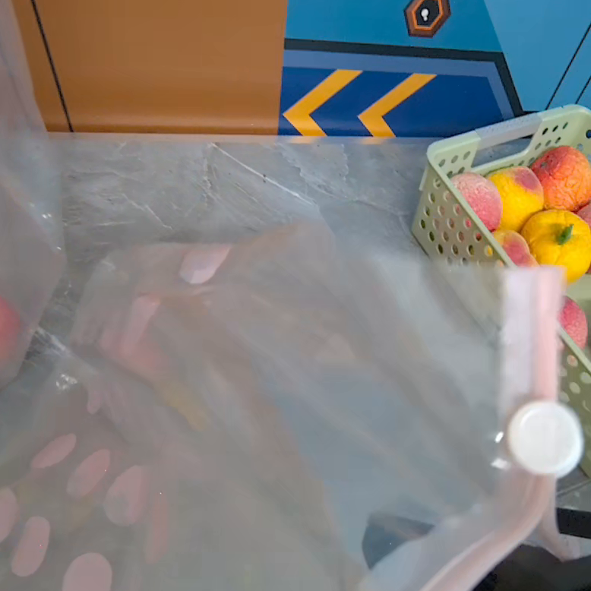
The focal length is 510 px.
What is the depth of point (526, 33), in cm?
52.9
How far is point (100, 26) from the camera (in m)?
0.430
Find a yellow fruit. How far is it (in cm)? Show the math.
Location: (557, 235)
Opposite edges: (528, 219), (590, 262)
Size in the image = sqrt((590 - 528)^2 + (262 - 219)^2) = 75 px
Actual size ≈ 6.5 cm
Distance = focal length * actual size / size in the image = 510 * 6.5 / 75 = 44.2 cm
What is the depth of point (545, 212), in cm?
47.2
